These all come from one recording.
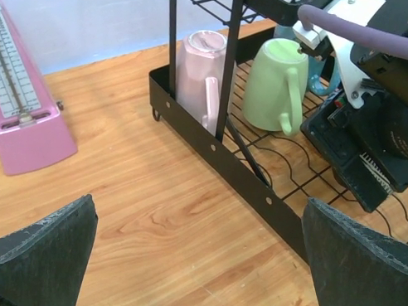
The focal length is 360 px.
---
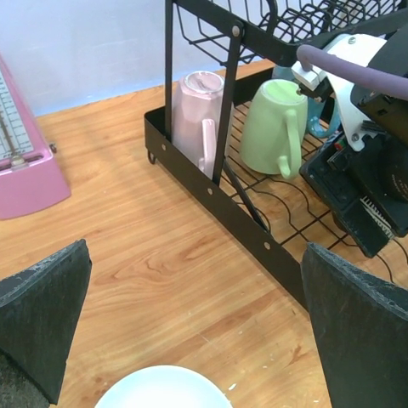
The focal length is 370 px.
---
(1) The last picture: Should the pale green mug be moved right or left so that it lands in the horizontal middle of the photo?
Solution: left
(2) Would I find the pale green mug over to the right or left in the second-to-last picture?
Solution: right
